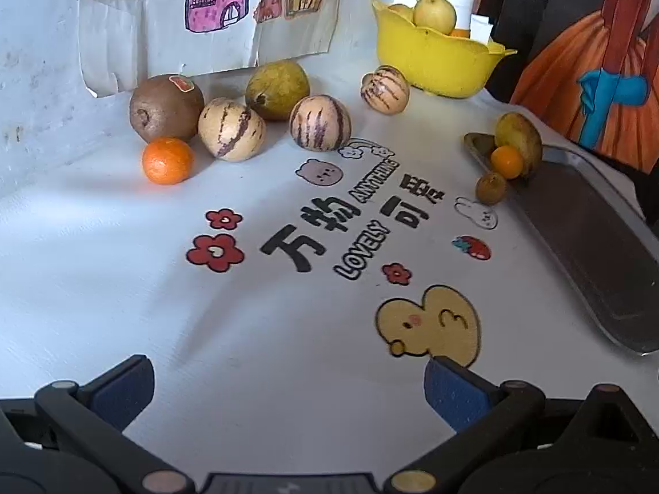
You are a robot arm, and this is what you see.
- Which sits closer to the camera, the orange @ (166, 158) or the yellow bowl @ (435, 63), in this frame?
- the orange
